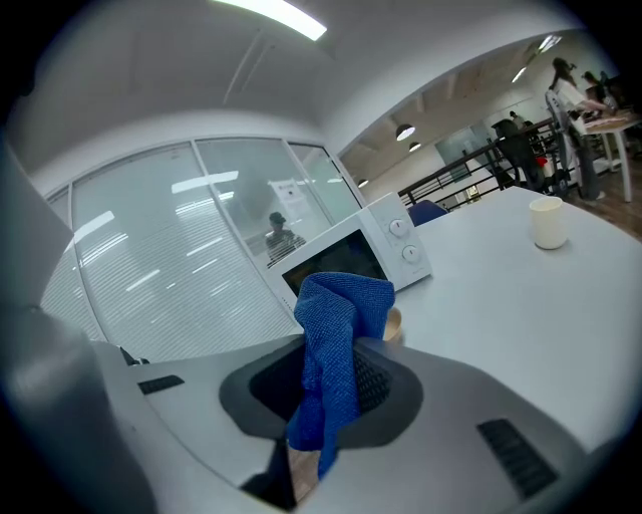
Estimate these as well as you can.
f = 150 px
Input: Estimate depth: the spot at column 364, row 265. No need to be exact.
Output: 39 cm.
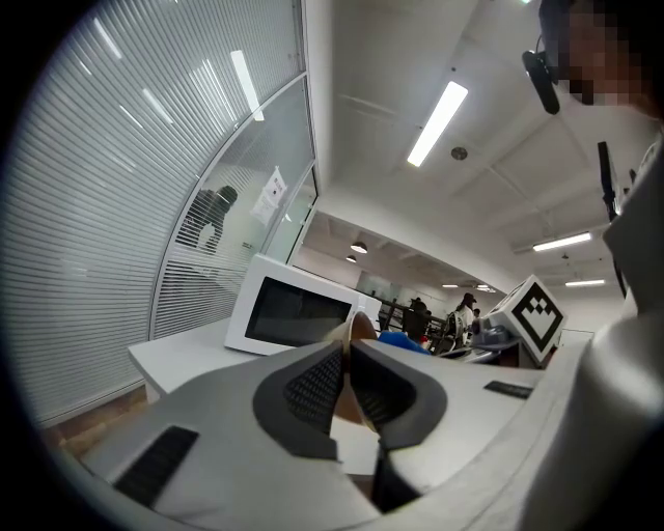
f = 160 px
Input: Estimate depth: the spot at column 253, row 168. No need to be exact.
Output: 89 cm.
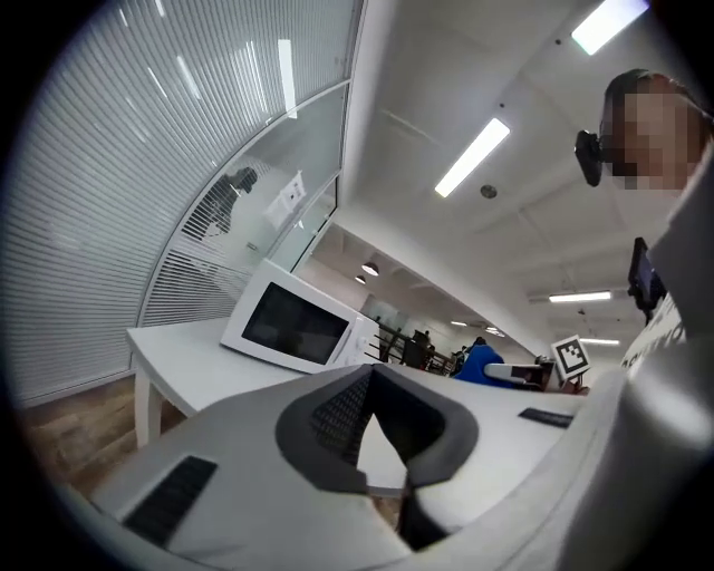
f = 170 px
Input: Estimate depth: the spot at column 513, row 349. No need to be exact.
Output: 356 cm.
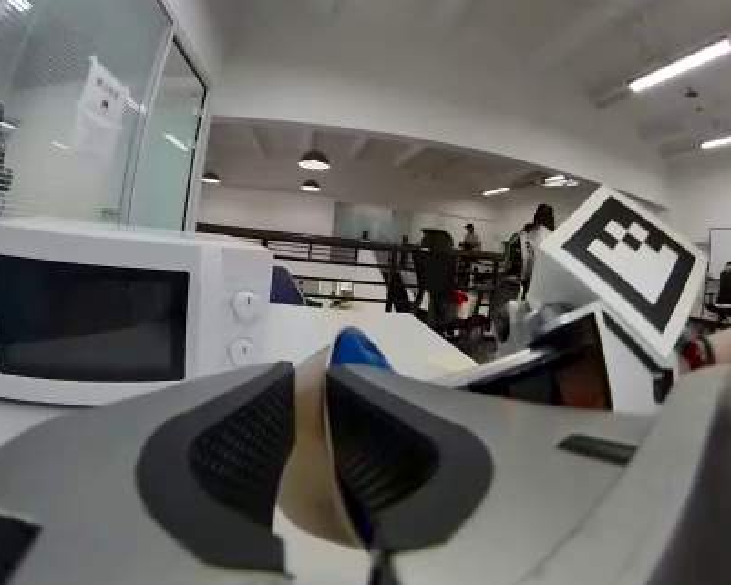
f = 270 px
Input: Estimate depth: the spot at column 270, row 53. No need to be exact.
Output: 187 cm.
